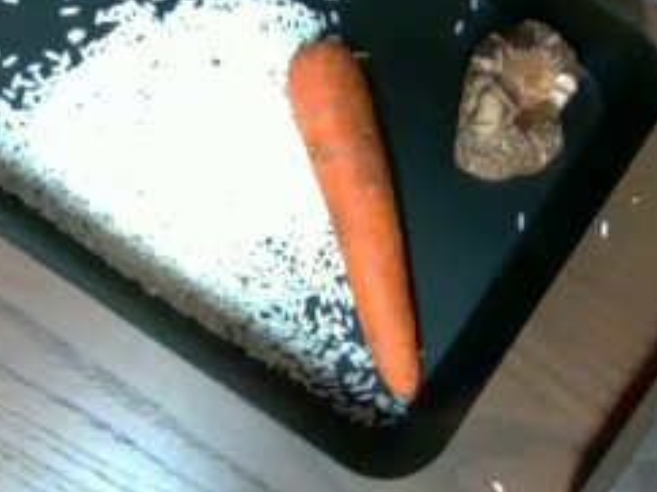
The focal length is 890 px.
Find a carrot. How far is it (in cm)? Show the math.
Position in the image: (324, 82)
Edges: (313, 43), (417, 390)
Size in the image = sqrt((417 - 313)**2 + (390 - 43)**2) = 362 px
True size ~ 13.5 cm
Depth = focal length * true size / size in the image = 890 * 13.5 / 362 = 33.2 cm
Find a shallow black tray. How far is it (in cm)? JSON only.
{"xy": [487, 265], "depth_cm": 34.6}
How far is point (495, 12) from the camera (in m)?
0.35
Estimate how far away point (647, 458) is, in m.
0.34
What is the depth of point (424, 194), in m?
0.35
